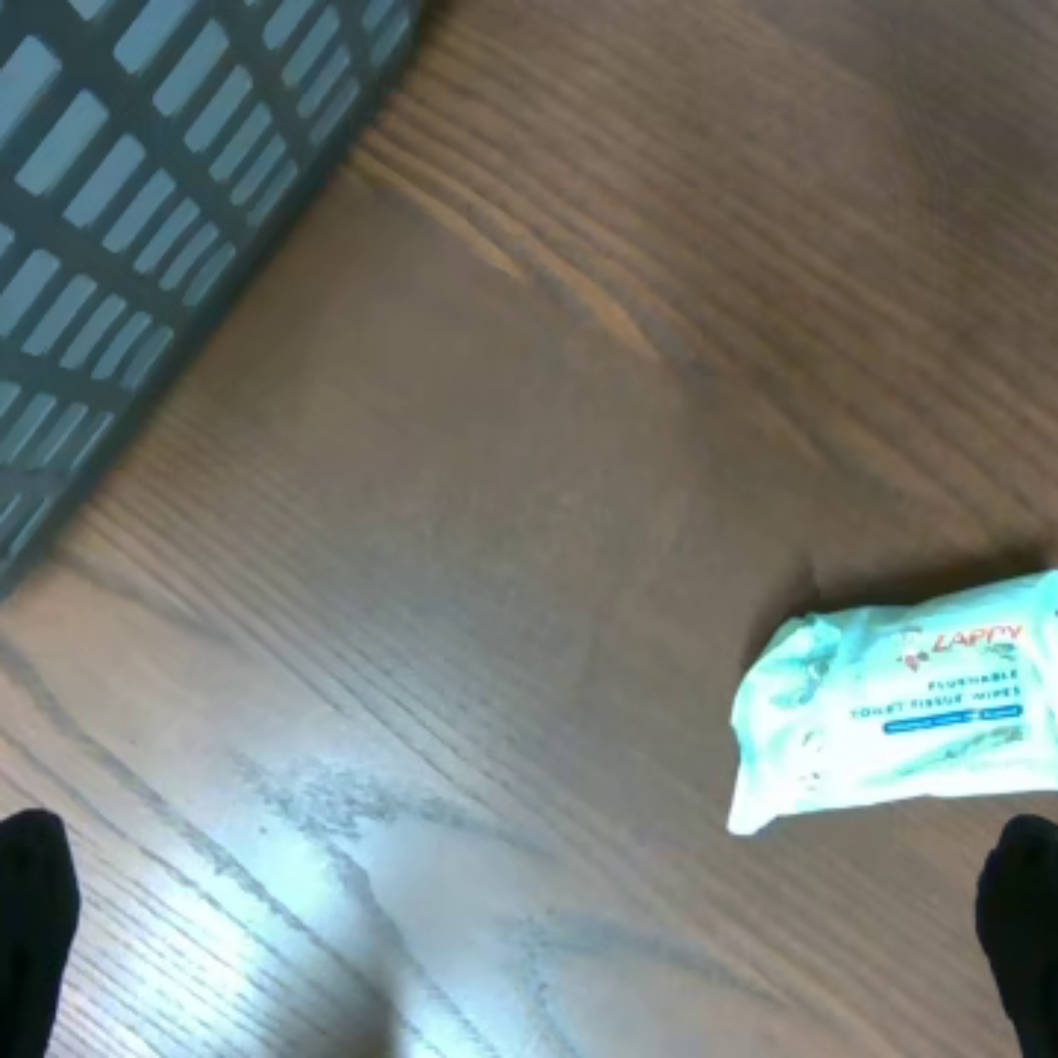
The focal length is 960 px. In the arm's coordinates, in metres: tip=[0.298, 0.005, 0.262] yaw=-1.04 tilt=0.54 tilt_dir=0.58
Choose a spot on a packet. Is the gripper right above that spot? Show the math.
Packet: pixel (903, 700)
Spot straight below the gripper: (537, 680)
Error right in the image: about 0.131 m
Error up in the image: about -0.005 m
Image right, in the arm's axes = (cos(yaw), sin(yaw)) = (cos(-1.04), sin(-1.04)) = (0.506, -0.862)
Image up, in the arm's axes = (-sin(yaw), cos(yaw)) = (0.862, 0.506)
Move = error right * image right + error up * image up = 0.131 * (0.506, -0.862) + (-0.005) * (0.862, 0.506) = (0.062, -0.115) m
Goal = tip + move = (0.298, 0.005) + (0.062, -0.115) = (0.360, -0.110) m
Length of the move = sqrt(0.062^2 + (-0.115)^2) = 0.131 m
Lined up (within 0.02 m)? 0.131 >= 0.02, so no
